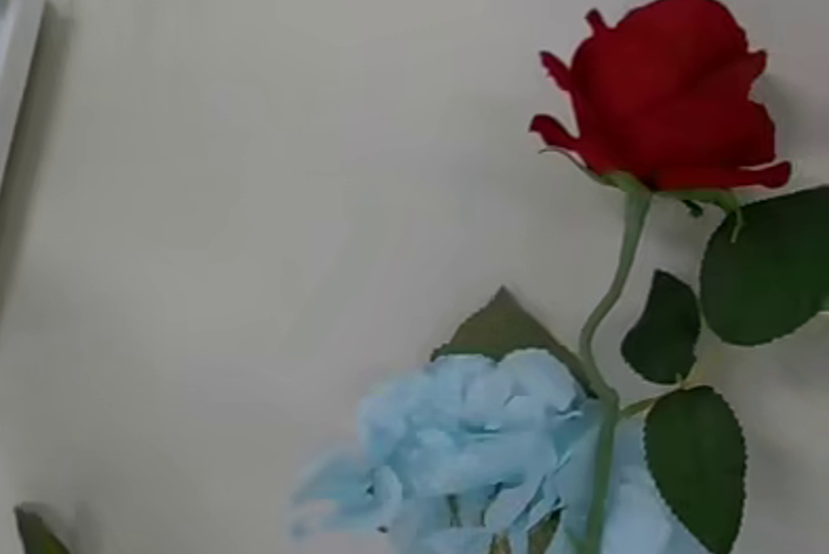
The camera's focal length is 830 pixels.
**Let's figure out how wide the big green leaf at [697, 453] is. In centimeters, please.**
about 2.9 centimeters

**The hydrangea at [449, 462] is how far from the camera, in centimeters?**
about 31.7 centimeters

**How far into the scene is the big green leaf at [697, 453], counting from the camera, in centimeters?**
about 28.0 centimeters

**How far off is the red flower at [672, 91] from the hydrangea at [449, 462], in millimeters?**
about 157 millimeters

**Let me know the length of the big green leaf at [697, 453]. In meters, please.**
about 0.050 meters

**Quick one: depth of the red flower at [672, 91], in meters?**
about 0.272 meters

